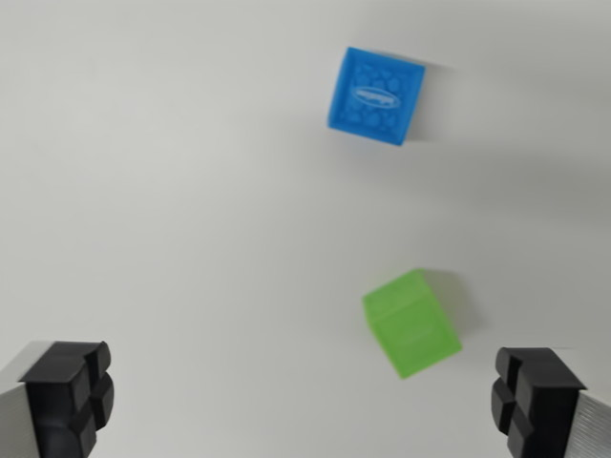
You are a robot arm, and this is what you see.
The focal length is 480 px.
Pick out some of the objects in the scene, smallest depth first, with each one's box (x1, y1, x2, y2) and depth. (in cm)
1. blue block: [328, 48, 425, 145], 32.9 cm
2. green block: [363, 270, 462, 379], 36.4 cm

